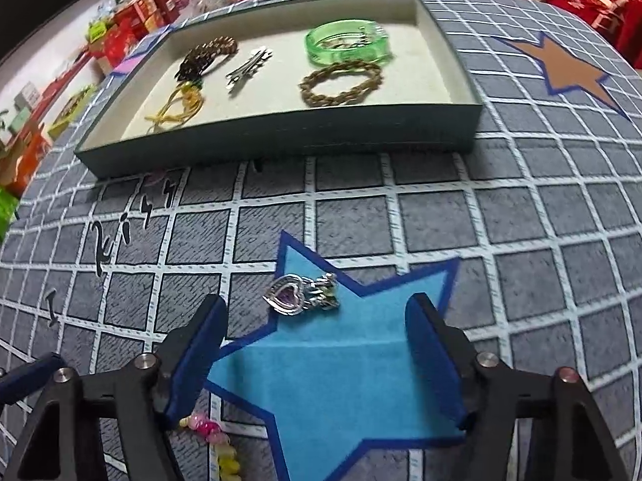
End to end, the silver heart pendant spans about 3 cm.
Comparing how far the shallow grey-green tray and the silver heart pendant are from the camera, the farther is the shallow grey-green tray.
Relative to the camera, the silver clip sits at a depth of 24 cm.
